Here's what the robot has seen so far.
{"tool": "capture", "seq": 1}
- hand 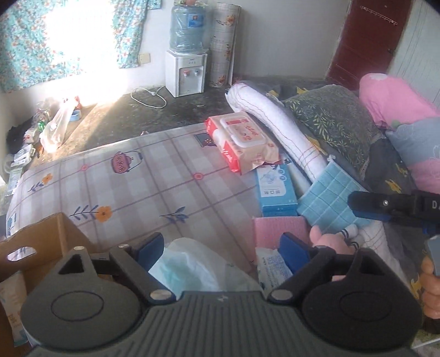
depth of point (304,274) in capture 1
6.8 centimeters

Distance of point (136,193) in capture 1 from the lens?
38.5 centimeters

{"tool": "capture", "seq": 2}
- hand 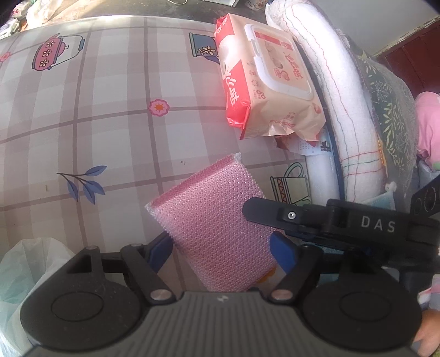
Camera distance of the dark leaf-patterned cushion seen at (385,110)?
22.0 centimeters

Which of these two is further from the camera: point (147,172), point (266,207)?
point (147,172)

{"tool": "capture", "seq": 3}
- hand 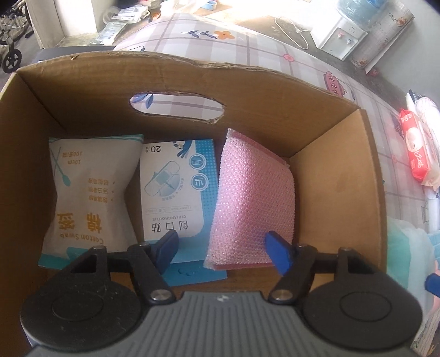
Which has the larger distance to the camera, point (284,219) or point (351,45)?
point (351,45)

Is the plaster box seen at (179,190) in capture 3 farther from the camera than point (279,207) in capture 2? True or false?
true

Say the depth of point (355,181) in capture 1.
35.1 centimeters

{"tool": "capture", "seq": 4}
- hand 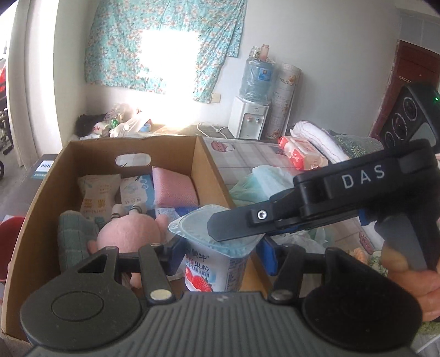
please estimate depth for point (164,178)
38.1 centimeters

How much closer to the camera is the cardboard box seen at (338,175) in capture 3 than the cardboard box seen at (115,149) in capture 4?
23.1 centimeters

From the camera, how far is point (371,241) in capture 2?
6.5 centimeters

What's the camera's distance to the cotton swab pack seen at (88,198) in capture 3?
13.5 centimeters

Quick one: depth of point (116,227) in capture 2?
15.5 centimeters

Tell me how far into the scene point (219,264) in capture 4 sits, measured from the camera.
12.3 centimeters

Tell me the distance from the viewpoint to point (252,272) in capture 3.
18.9 centimeters

